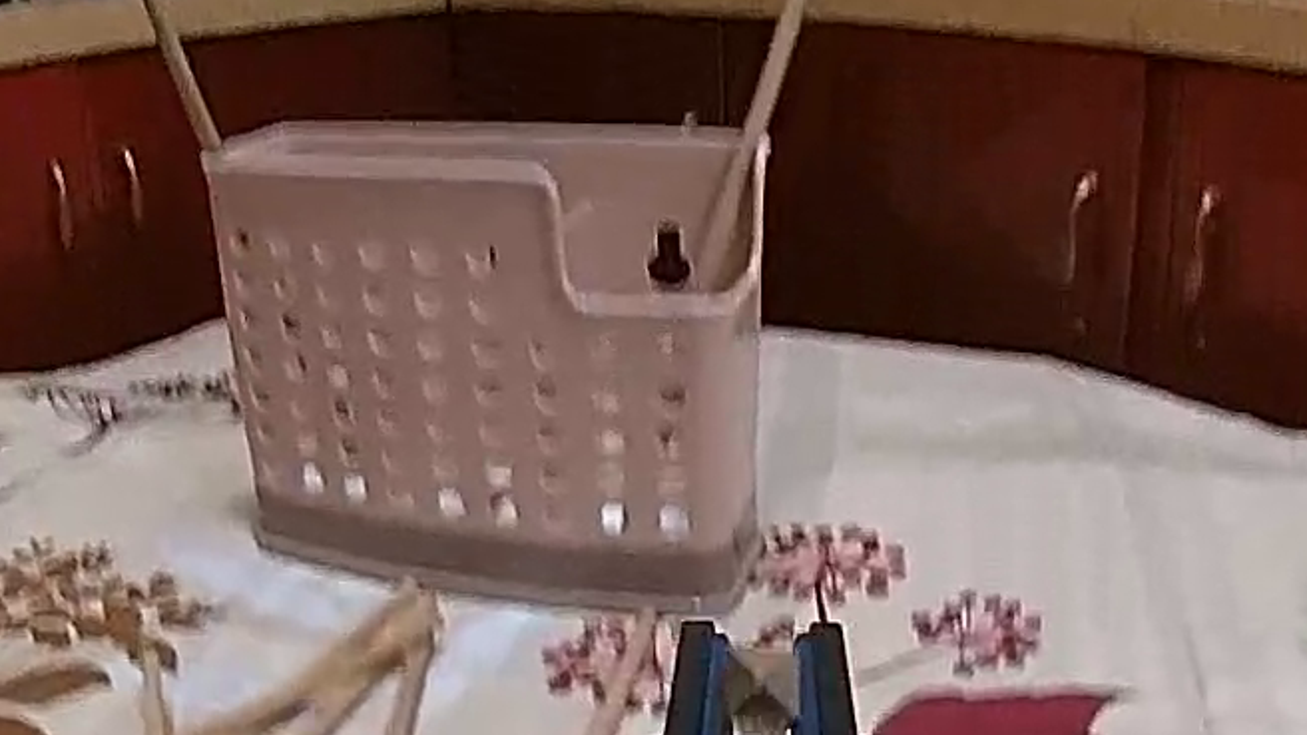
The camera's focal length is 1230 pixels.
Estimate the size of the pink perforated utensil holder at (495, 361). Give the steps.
Actual size ≈ 15.9 cm
Edge pixels: (474, 591), (487, 127)
Size in the image = √((487 − 474)² + (591 − 127)²) = 464 px
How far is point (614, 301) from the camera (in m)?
0.36
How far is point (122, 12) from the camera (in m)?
0.89
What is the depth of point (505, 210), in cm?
35.6
